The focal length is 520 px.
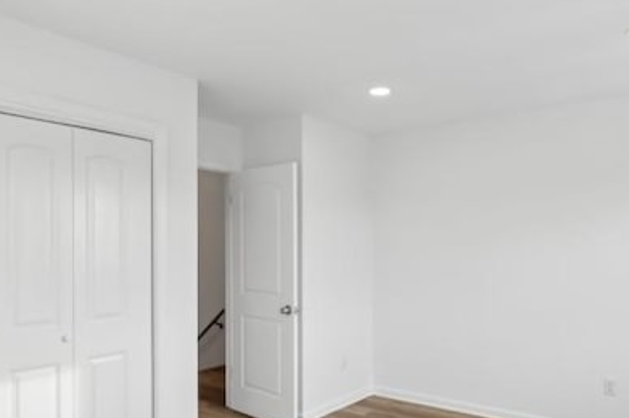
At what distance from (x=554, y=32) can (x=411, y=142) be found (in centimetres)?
213

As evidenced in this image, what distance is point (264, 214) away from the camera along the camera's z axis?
4219 millimetres

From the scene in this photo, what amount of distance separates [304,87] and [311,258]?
54.4 inches

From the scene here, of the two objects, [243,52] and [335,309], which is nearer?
[243,52]

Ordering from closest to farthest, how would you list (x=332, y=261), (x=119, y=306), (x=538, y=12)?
(x=538, y=12) < (x=119, y=306) < (x=332, y=261)

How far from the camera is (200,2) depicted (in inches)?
94.5

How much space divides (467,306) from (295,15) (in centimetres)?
285

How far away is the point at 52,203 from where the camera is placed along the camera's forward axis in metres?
2.67

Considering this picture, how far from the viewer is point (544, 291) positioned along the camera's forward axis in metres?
3.89

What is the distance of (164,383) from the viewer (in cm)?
306

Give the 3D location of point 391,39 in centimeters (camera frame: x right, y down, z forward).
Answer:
(41, -87, 275)

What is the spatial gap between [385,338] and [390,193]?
1.37m

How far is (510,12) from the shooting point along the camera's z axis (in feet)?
7.95

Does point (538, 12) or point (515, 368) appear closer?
point (538, 12)

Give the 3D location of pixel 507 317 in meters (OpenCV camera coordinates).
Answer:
(1.57, 0.88, 4.06)

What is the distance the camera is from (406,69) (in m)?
3.21

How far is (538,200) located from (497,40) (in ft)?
5.45

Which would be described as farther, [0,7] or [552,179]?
[552,179]

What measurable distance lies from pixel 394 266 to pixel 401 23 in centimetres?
265

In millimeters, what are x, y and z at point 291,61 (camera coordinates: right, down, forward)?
(-123, -842, 3081)

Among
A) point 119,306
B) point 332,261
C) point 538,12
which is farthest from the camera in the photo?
point 332,261

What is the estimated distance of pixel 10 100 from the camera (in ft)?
8.28

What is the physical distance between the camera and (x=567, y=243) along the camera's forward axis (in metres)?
3.81
